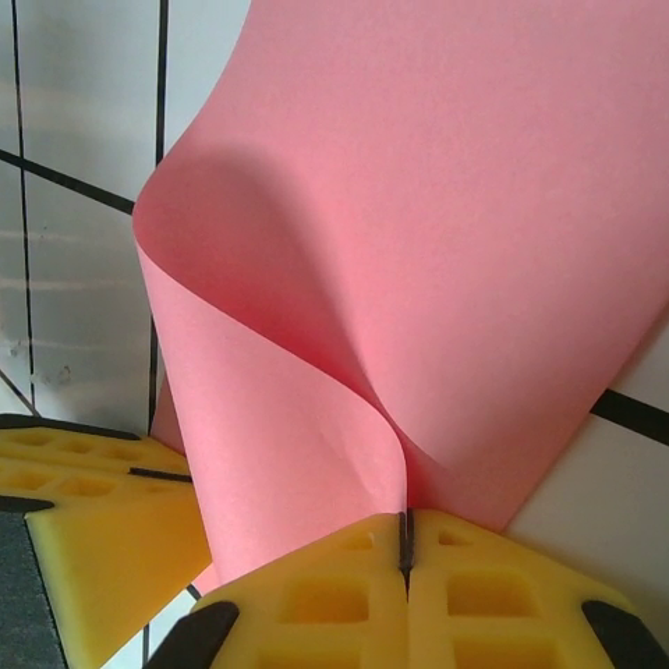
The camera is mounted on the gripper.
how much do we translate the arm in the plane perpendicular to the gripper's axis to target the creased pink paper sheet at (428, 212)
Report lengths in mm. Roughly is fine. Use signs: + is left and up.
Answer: (-3, +52)
